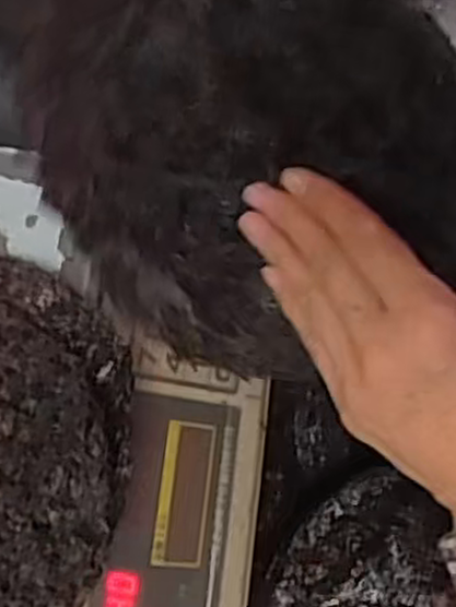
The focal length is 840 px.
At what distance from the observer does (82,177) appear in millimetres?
377

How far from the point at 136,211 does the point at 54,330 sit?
9.6 cm

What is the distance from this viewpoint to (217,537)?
511 millimetres

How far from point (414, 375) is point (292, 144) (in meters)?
0.104

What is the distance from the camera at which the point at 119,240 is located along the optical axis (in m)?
0.394

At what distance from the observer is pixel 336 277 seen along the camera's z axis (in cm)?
32.4

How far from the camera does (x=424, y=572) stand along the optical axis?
527mm

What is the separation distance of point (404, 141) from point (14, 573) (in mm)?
258

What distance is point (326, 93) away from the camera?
0.310 meters

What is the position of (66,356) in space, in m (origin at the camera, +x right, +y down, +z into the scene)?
(-0.076, 0.026, 0.418)

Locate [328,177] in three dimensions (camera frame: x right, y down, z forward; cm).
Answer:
(4.0, -5.0, 33.0)

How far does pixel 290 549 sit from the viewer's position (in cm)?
55.5

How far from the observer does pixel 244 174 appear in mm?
348

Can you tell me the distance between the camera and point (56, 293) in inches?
17.58

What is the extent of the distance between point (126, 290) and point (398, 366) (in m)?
0.159

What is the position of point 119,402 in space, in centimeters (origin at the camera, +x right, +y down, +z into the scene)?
(-5.2, 5.0, 42.5)
